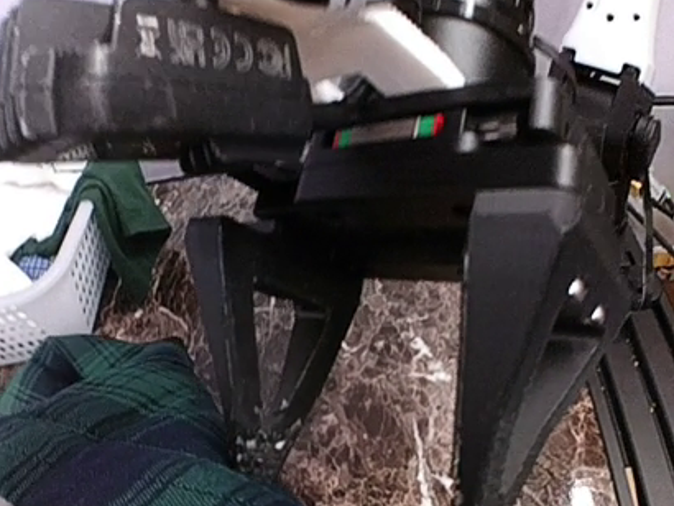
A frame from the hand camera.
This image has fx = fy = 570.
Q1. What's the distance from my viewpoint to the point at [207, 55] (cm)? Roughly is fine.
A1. 8 cm

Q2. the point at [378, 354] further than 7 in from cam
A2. Yes

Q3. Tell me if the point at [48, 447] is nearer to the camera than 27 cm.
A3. Yes

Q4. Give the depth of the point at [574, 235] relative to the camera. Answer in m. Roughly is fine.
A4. 0.09 m

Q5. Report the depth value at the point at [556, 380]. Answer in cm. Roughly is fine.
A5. 13 cm

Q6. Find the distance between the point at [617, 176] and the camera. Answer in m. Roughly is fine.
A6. 0.35 m

